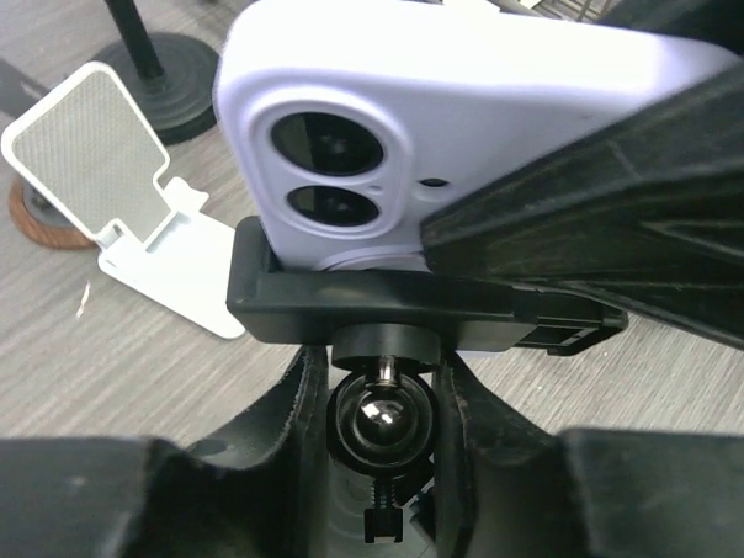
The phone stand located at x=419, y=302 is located 4.9 cm from the end effector's fingertips.
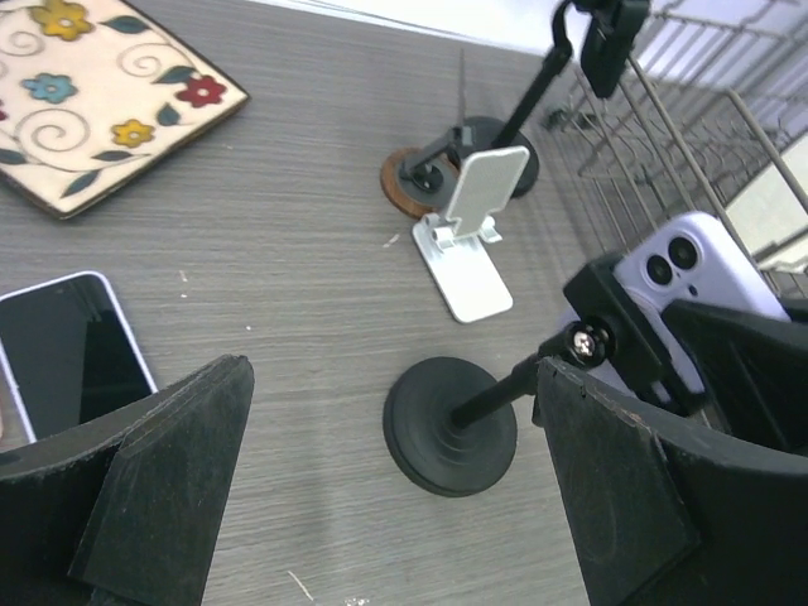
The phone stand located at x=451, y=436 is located 25.1 cm from the end effector's fingertips.
